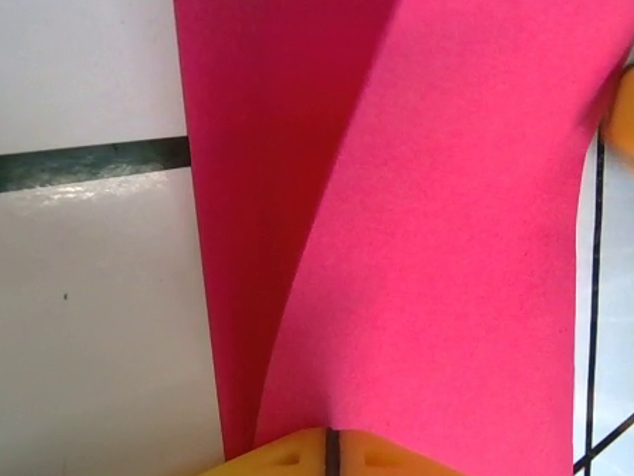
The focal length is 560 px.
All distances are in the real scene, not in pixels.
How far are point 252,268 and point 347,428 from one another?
0.035m

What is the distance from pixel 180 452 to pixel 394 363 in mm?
41

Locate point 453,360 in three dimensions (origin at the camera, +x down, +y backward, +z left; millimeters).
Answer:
(24, -111, -27)

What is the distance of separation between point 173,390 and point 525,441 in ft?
0.311

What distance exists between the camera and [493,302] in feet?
0.382

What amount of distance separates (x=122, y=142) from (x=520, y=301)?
9.1cm

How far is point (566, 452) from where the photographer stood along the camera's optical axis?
0.148 meters

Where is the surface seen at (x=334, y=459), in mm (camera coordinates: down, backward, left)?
(31, -78, -3)

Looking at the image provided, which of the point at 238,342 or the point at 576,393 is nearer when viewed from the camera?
the point at 238,342

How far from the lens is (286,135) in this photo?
0.083m

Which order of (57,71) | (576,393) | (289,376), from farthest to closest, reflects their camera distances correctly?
(576,393)
(289,376)
(57,71)

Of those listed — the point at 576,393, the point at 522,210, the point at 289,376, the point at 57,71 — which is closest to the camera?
the point at 57,71

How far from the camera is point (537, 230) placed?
123 millimetres

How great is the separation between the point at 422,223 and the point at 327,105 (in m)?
0.028

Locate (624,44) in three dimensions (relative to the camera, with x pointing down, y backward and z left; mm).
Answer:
(-48, -137, -76)

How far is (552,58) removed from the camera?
0.388 feet

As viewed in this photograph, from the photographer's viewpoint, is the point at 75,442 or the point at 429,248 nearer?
the point at 75,442

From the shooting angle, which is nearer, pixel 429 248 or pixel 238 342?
pixel 238 342

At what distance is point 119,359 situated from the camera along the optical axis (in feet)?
0.233

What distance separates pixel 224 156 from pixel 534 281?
81mm

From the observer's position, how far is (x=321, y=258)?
0.088 metres

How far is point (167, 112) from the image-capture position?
0.071 metres

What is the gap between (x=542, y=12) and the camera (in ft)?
0.378
